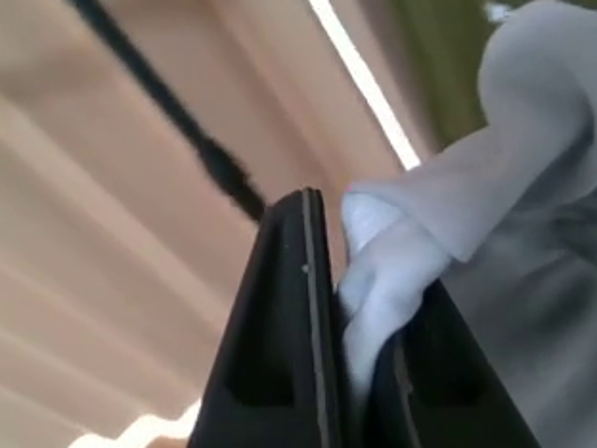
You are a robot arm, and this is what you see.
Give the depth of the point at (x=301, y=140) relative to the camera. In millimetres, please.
The camera is 870 mm from the point at (x=301, y=140).
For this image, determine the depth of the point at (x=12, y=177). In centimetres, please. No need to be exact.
About 89 cm.
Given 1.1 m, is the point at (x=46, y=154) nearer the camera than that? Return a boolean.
True
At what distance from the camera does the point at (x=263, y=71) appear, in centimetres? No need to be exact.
Close to 78 cm.
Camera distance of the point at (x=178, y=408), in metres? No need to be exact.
That's 1.42 m.
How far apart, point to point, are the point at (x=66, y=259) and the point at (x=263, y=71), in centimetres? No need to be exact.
That's roughly 49 cm.
